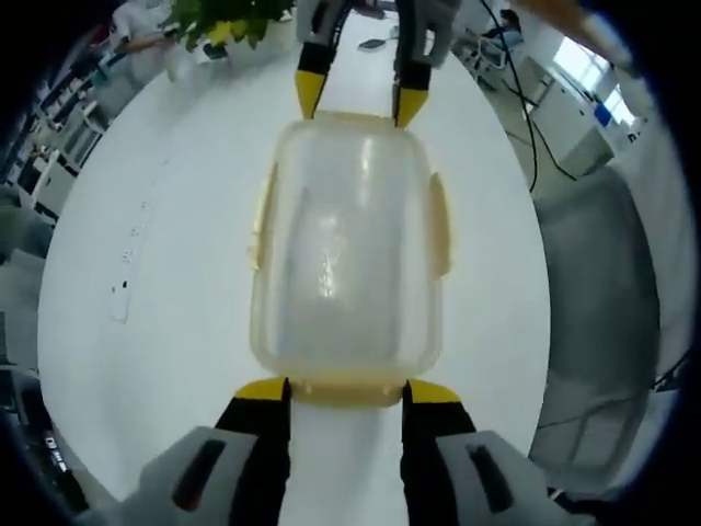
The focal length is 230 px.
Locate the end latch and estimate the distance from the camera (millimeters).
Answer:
(348,386), 105 millimeters

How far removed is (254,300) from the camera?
21.0 centimetres

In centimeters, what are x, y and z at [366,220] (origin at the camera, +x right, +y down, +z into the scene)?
(1.5, -4.0, 18.0)

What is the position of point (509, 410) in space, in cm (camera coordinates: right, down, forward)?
(19.1, 16.3, 18.3)

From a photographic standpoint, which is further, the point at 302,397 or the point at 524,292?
the point at 524,292

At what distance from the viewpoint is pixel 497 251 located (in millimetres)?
236

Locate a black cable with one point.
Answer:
(529, 122)

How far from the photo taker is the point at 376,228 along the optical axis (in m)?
0.180

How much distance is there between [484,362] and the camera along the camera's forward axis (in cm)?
20.1

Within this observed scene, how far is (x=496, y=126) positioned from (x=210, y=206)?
19.84 inches

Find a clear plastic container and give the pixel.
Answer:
[345,252]

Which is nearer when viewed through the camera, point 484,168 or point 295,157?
point 295,157

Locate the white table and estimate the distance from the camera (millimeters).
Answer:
(164, 252), 223 millimeters

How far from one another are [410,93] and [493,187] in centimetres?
21.6

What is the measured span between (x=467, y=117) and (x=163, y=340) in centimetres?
57.0

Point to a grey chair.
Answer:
(597,296)

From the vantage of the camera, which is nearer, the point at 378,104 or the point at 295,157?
the point at 295,157

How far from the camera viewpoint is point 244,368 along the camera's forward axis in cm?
19.5

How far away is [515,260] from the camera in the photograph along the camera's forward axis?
0.234 metres

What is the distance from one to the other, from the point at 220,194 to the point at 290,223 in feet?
0.464

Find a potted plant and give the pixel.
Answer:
[219, 22]

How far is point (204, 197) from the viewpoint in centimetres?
24.5

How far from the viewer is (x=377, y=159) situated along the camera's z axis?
18.8 centimetres
